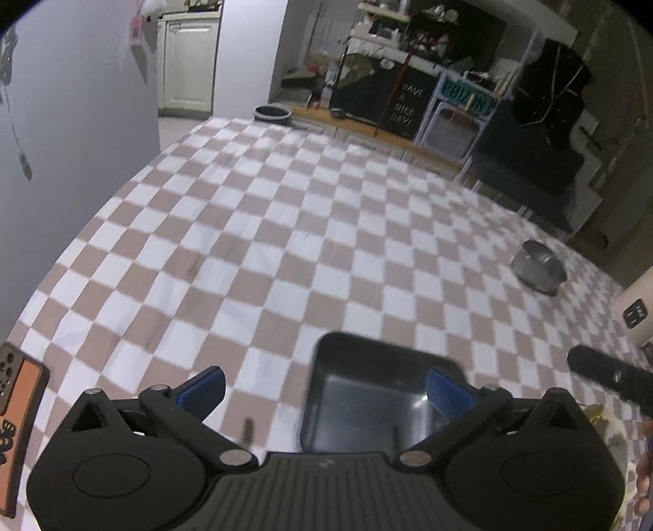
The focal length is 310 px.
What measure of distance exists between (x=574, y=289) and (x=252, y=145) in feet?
2.120

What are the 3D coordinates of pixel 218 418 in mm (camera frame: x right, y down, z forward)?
(-82, 91, 213)

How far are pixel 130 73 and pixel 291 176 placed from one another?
0.761 m

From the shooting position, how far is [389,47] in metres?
1.345

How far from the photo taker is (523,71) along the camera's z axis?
3.654ft

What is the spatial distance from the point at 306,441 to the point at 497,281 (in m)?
0.341

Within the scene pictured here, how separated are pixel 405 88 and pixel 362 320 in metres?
1.866

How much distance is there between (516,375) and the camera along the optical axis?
11.92 inches

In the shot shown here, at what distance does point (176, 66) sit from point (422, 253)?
7.446 ft

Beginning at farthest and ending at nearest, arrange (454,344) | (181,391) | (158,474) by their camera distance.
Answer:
(454,344) > (181,391) > (158,474)

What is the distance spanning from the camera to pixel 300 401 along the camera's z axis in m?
0.237

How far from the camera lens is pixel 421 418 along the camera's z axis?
0.251 meters

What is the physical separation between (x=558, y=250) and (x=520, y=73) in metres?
1.509

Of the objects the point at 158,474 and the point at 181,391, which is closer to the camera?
the point at 158,474

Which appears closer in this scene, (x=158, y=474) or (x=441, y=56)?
(x=158, y=474)

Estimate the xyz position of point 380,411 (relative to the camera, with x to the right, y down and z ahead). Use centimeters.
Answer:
(4.7, 9.6, 24.8)

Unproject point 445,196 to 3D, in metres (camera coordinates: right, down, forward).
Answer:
(0.208, -0.179, 0.484)

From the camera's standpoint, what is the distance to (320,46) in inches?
65.59

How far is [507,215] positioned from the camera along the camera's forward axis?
51.4 centimetres

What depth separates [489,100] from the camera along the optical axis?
4.525 ft

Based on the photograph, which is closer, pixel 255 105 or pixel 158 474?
pixel 158 474

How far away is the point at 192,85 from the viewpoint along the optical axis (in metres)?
1.628

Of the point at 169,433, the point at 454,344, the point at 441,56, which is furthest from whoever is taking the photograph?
the point at 441,56
